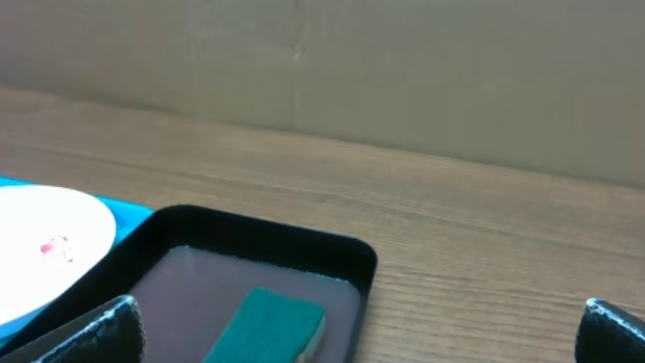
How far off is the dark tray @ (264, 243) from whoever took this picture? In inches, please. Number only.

15.2

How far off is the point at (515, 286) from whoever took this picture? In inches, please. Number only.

15.2

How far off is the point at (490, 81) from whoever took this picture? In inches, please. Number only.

21.7

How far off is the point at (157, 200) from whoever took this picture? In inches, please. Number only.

18.7

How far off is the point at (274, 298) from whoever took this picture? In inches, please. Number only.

12.6

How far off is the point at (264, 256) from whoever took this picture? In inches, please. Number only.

15.4

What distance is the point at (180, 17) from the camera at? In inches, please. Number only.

24.1

